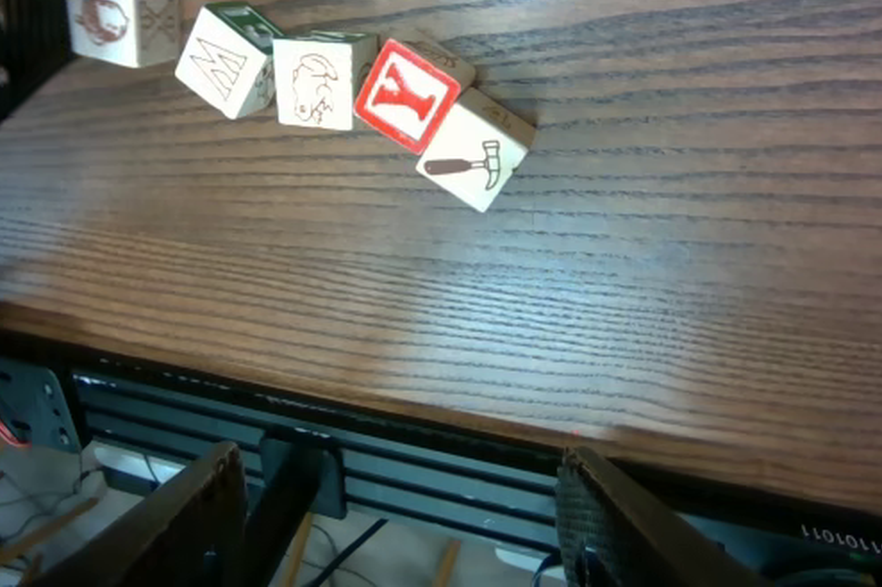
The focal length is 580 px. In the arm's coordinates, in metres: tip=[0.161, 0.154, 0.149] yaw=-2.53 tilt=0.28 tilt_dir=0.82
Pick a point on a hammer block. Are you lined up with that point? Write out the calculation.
Hammer block: at (472, 157)
Going straight down, the gripper lands at: (500, 197)
Gap right in the image ≈ -0.011 m
Gap up in the image ≈ 0.014 m
Image right, in the arm's axes = (cos(yaw), sin(yaw)) = (cos(-2.53), sin(-2.53)) = (-0.819, -0.574)
Image up, in the arm's axes = (-sin(yaw), cos(yaw)) = (0.574, -0.819)
Move = gap right × image right + gap up × image up = -0.011 × (-0.819, -0.574) + 0.014 × (0.574, -0.819) = (0.017, -0.005) m
Target = tip + move = (0.161, 0.154) + (0.017, -0.005) = (0.178, 0.149) m
Distance to move = √(0.017² + (-0.005)²) = 0.018 m
Lined up (within 0.02 m)? 0.018 < 0.02, so yes
